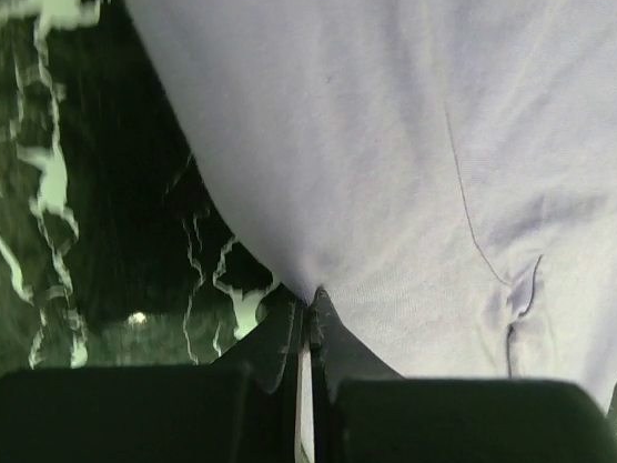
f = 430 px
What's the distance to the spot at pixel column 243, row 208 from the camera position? approximately 13.0 cm
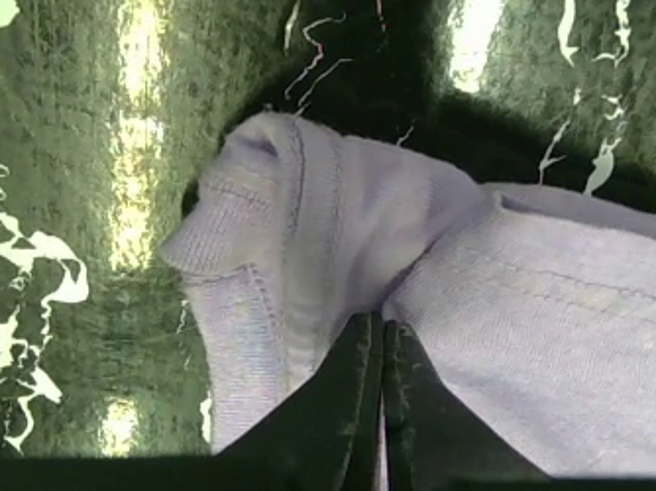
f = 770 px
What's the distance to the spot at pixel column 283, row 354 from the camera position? approximately 15.7 cm
